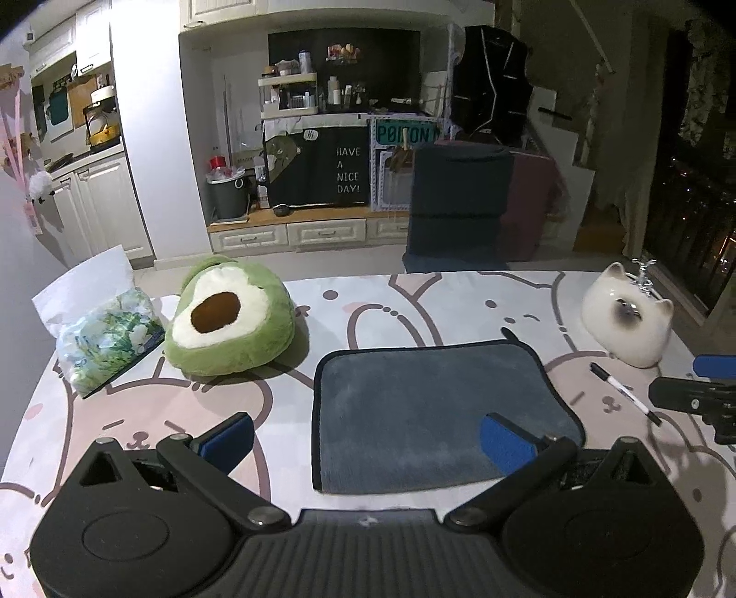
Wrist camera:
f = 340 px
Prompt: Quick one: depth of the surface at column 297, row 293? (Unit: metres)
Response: 0.543 m

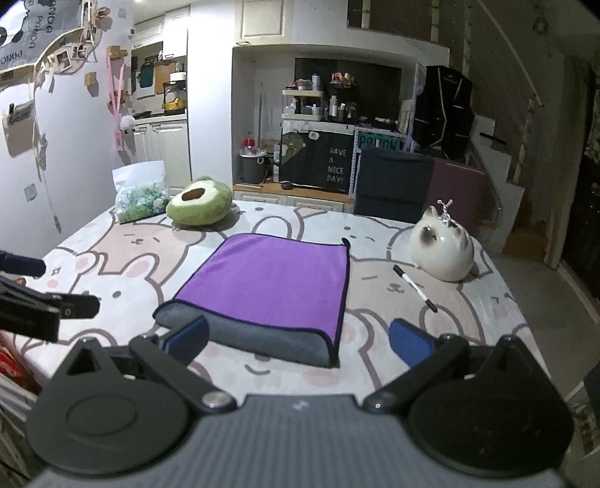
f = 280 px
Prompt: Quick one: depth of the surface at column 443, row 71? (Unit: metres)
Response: 1.494 m

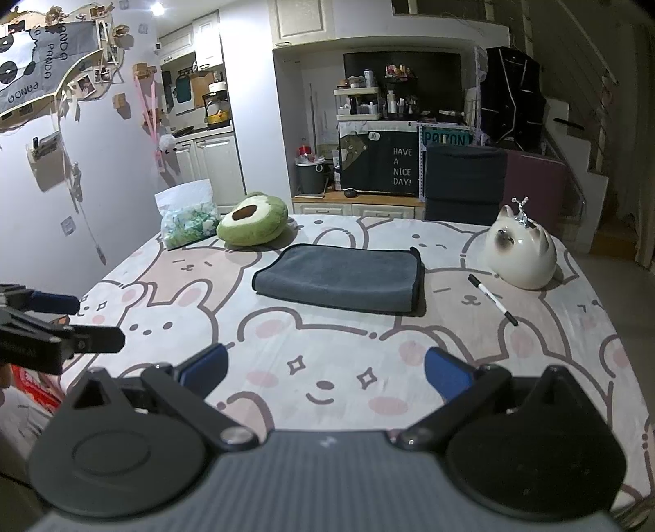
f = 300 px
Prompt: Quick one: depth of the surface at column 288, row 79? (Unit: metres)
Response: 2.032 m

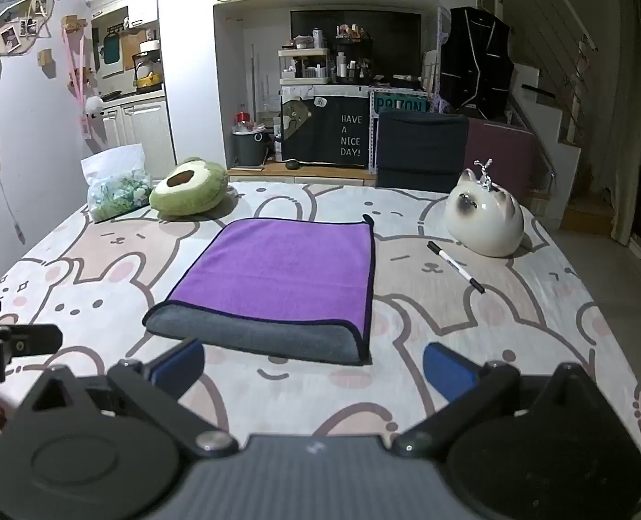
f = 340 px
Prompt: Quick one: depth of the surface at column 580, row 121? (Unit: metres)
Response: 1.759 m

